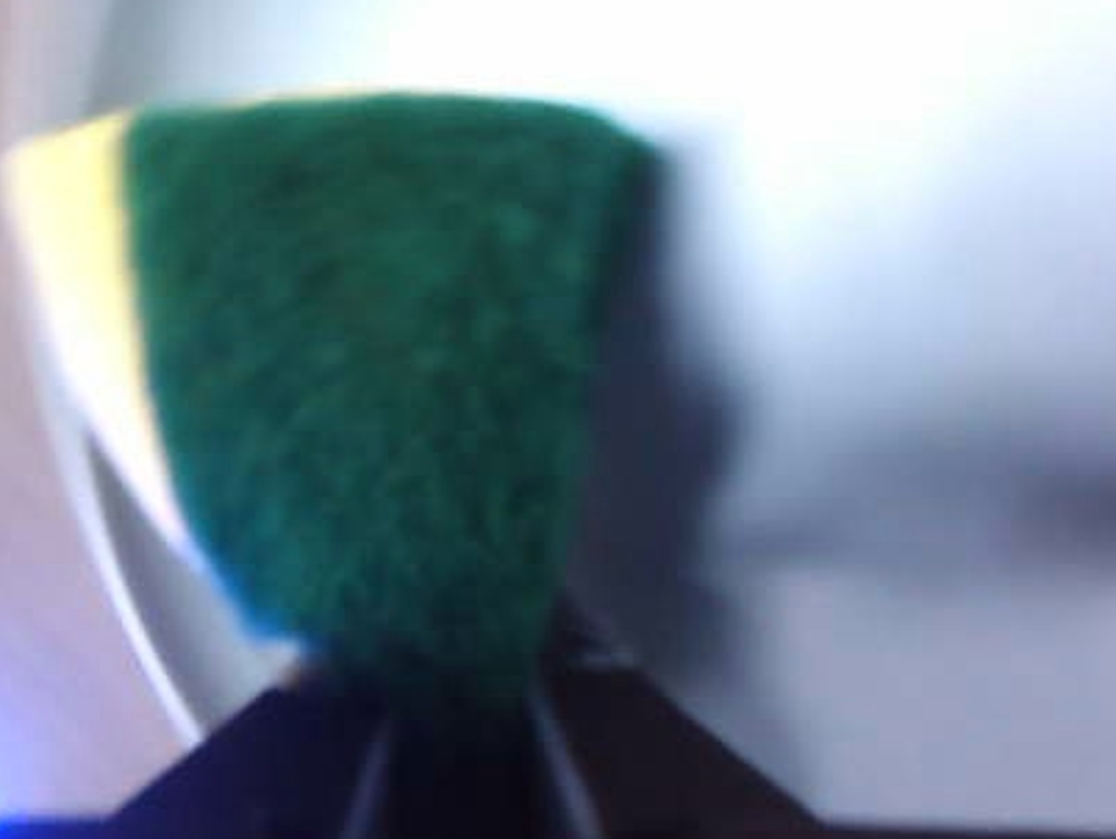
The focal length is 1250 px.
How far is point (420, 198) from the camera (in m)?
0.11
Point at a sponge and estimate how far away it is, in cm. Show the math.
Position in the image: (326, 306)
Edge pixels: (236, 602), (342, 99)
Span in pixels = sqrt((342 - 236)^2 + (602 - 99)^2) = 514 px
Actual span ≈ 4.7 cm
Distance = focal length * actual span / span in pixels = 1250 * 4.7 / 514 = 11.4 cm
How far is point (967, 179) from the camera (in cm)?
17.7
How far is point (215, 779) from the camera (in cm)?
8.4
